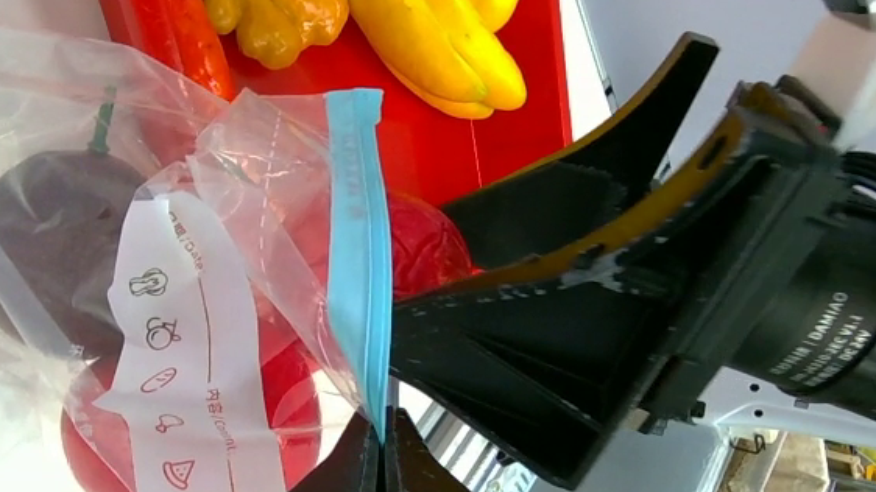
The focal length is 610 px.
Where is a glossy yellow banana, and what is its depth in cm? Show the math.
Position in the image: (388, 8)
Endpoints: (375, 49), (433, 11)
Apparent size = sqrt((433 - 375)**2 + (49 - 11)**2) = 69 px
Physical size ~ 4.2 cm
Distance from the camera = focal length * physical size / apparent size = 610 * 4.2 / 69 = 37.1 cm
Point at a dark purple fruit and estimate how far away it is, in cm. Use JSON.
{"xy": [45, 234], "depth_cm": 23.5}
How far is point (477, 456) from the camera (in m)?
0.528
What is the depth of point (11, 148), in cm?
25.8
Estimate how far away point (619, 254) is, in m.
0.134
